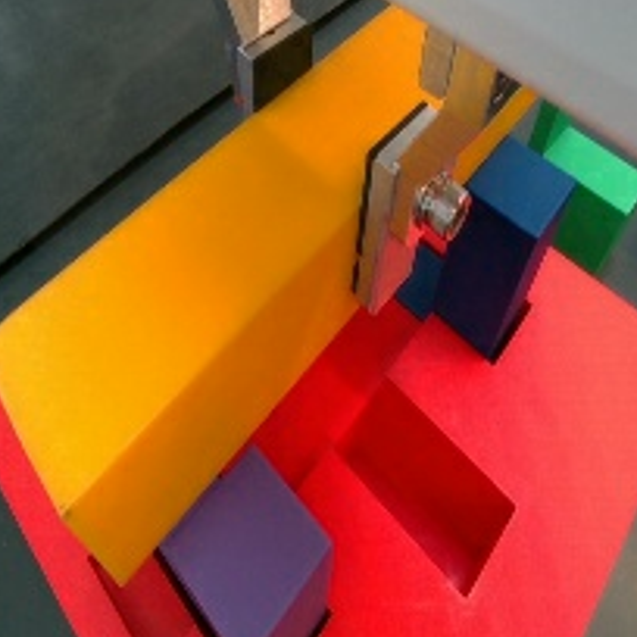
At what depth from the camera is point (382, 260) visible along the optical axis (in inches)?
4.84

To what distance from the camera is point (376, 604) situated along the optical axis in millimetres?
166

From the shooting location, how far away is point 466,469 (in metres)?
0.196

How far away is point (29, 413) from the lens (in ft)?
0.292

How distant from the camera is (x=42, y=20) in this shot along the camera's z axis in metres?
0.300

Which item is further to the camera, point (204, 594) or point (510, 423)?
point (510, 423)

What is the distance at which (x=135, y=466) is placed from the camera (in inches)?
3.56

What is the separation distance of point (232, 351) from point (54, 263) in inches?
9.96

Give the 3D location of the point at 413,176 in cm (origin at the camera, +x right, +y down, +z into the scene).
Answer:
(2.1, -2.3, 10.7)

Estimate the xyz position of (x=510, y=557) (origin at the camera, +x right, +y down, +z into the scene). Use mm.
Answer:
(68, 63, 175)

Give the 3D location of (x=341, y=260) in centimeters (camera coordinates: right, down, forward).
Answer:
(0.6, -1.1, 12.2)

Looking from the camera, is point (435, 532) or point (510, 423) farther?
point (435, 532)

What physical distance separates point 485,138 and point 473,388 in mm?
77

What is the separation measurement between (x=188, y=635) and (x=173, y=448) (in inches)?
3.46

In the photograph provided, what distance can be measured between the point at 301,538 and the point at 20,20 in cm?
30.9

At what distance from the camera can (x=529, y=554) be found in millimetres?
176

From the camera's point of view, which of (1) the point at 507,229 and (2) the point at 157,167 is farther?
(2) the point at 157,167

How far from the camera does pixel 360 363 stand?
0.727 ft

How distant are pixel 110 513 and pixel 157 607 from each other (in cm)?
9.9

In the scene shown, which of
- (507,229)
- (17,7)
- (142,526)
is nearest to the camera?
(142,526)

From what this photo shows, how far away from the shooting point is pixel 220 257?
0.353 ft

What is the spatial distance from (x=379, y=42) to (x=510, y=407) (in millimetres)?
120

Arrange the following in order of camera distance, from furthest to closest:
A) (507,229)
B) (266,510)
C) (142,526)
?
(507,229)
(266,510)
(142,526)
